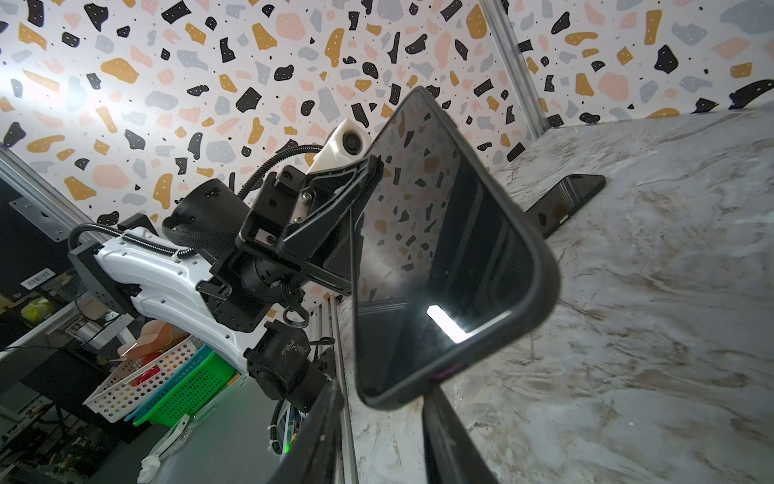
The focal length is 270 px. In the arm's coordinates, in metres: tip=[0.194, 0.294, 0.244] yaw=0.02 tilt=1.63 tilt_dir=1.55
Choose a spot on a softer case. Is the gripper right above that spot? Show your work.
Softer case: at (547, 272)
Where the gripper would land: (378, 394)
Error right in the picture ≈ 0.060 m
Error up in the picture ≈ -0.017 m, ignoring height (the point only appears above the landing spot because of the viewpoint)
Picture right, in the arm's axes = (cos(yaw), sin(yaw)) = (cos(0.02), sin(0.02)) = (1.000, 0.020)
Picture up, in the arm's axes = (-sin(yaw), cos(yaw)) = (-0.020, 1.000)
Move = error right × picture right + error up × picture up = 0.060 × (1.000, 0.020) + (-0.017) × (-0.020, 1.000) = (0.060, -0.016) m
Goal = tip + move = (0.194, 0.294) + (0.060, -0.016) = (0.254, 0.278) m
Distance to move = √(0.060² + (-0.016)²) = 0.062 m
Lined up (within 0.02 m)? 0.062 ≥ 0.02, so no
